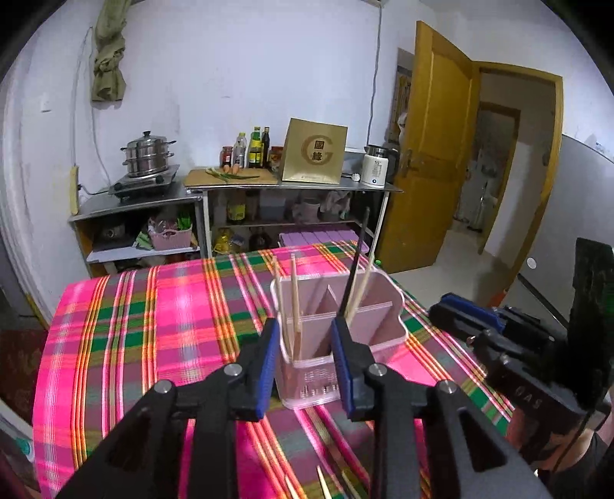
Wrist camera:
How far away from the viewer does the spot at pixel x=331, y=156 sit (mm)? 1074
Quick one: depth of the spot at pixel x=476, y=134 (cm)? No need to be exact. 241
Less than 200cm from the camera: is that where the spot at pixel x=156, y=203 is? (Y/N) Y.
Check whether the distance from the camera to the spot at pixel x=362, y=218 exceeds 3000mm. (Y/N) N.
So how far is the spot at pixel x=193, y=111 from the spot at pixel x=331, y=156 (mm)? 866
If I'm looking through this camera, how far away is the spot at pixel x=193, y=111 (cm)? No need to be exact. 107
